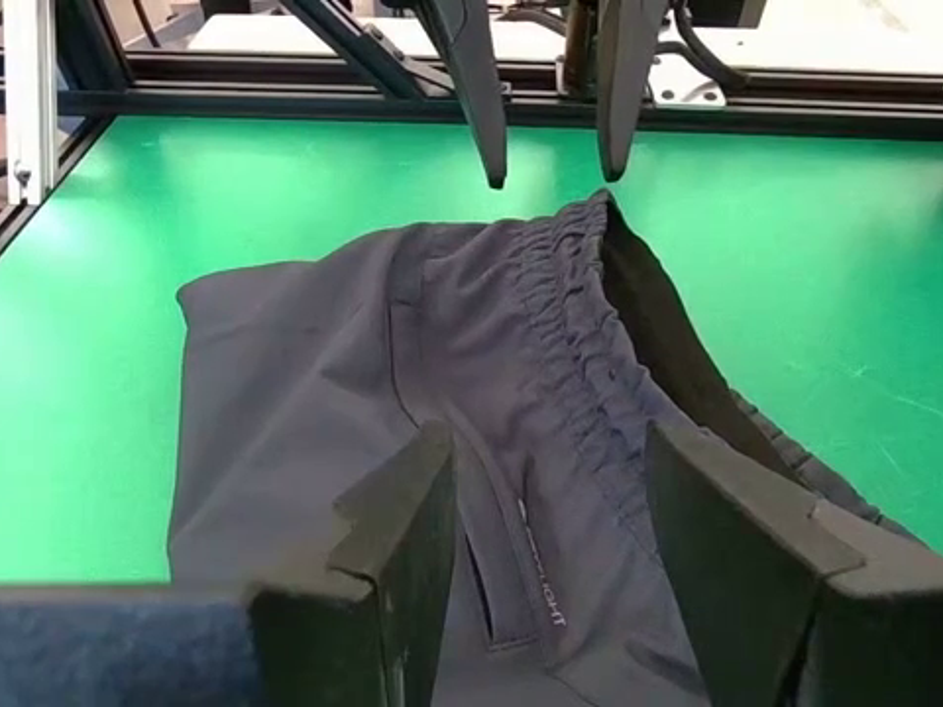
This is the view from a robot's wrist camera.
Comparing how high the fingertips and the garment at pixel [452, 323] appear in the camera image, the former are lower.
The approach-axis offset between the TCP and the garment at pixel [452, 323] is 176 mm.
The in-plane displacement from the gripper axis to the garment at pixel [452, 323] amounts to 27 mm left and 31 mm down.
